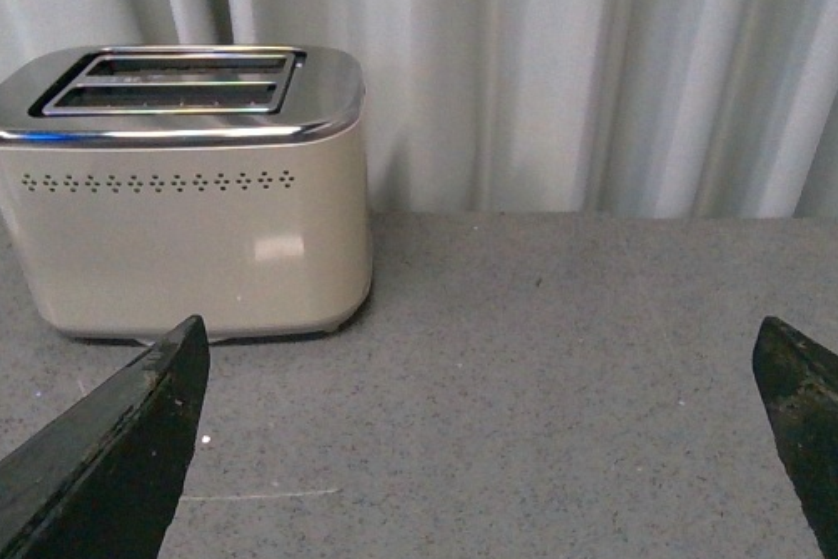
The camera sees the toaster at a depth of 42 centimetres.
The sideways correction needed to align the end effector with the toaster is 16 centimetres left.
